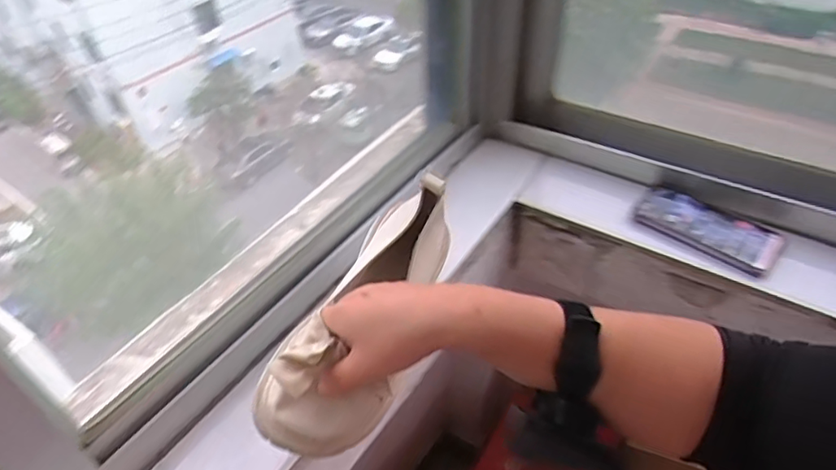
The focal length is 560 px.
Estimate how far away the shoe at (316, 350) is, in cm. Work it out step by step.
Opposite edges: (444, 181), (254, 426)
True span across the line of sight: about 26.3 cm
Span in the image = sqrt((444 - 254)^2 + (426 - 181)^2) = 310 px
Depth = focal length * true span / span in the image = 560 * 26.3 / 310 = 47.5 cm
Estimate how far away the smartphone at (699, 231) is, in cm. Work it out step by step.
Opposite edges: (642, 197), (776, 259)
True span across the line of sight: about 17.5 cm
Span in the image = sqrt((776 - 642)^2 + (259 - 197)^2) = 148 px
Depth = focal length * true span / span in the image = 560 * 17.5 / 148 = 66.2 cm
